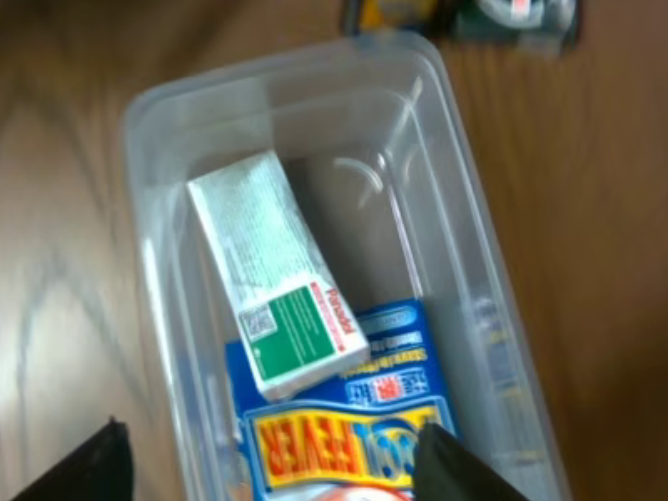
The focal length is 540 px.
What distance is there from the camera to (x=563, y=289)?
0.313 m

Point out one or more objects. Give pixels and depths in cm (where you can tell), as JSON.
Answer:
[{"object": "tub", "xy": [147, 254]}, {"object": "white box", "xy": [264, 254], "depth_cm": 25.4}, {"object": "blue packet", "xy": [353, 456], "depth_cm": 25.8}]

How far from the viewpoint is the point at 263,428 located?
0.259m

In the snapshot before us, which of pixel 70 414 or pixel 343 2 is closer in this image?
pixel 70 414

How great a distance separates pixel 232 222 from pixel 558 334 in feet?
0.614

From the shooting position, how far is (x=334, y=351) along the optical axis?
0.766 feet

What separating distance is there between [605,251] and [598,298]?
0.026 meters

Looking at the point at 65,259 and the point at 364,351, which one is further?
the point at 65,259

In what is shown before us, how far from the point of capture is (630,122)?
32.8 cm

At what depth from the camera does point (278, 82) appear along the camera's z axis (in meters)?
0.230

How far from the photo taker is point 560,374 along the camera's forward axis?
306mm

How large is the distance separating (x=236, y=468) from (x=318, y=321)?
0.108 metres

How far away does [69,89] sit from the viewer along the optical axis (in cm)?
31.2

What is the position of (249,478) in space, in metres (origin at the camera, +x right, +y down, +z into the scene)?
(-0.041, 0.111, 0.257)

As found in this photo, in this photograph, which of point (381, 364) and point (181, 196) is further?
point (181, 196)

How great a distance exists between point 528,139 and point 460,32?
75mm

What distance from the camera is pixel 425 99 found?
0.232 m

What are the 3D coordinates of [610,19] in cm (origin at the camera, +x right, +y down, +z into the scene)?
(15.8, -13.4, 33.6)
